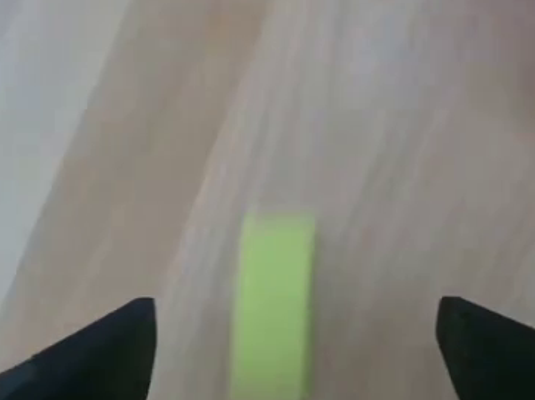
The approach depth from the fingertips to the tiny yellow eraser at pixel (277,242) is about 0.030 m.
